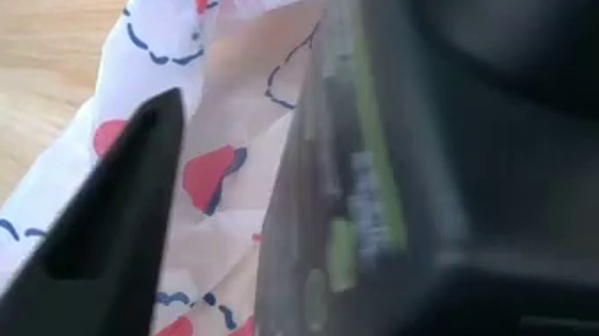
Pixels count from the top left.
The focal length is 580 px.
Query: what is distance of the bag at pixel (224, 41) to the camera
A) 40 cm
B) 11 cm
C) 21 cm
Result: C
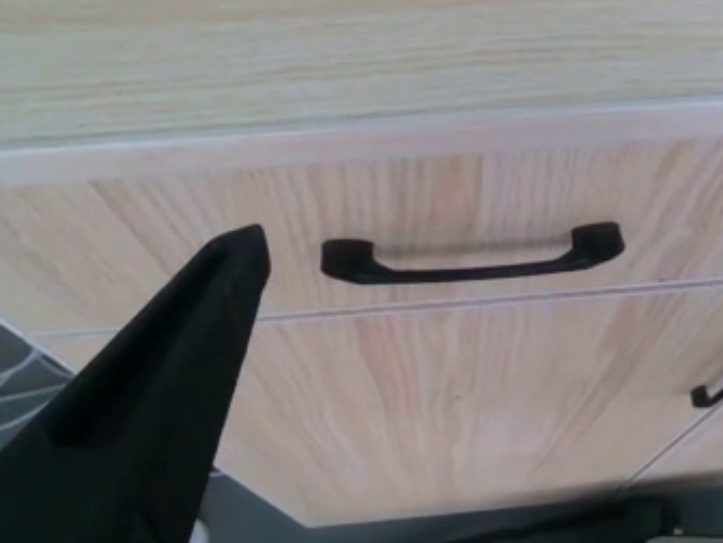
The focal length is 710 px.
Query: what is distance of the drawer handle at pixel (476, 272) to the camera
A) 60 cm
B) 124 cm
C) 257 cm
D) 29 cm
Result: D
